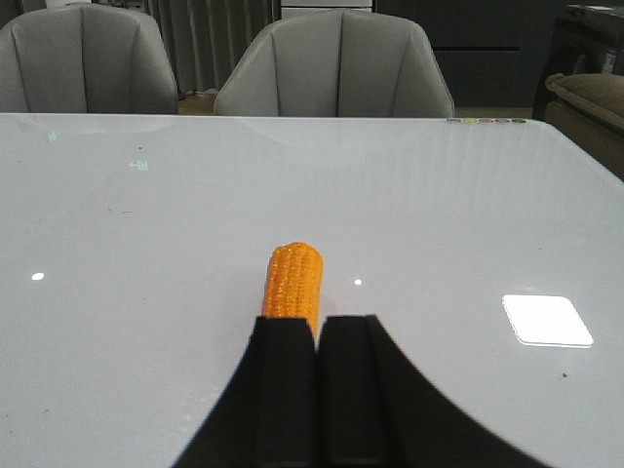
Point to the corn, then give the depth in meters.
Answer:
[292, 282], 0.359 m
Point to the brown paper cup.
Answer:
No brown paper cup in view, so I can't say.
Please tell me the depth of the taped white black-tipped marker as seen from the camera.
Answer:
I don't see a taped white black-tipped marker.
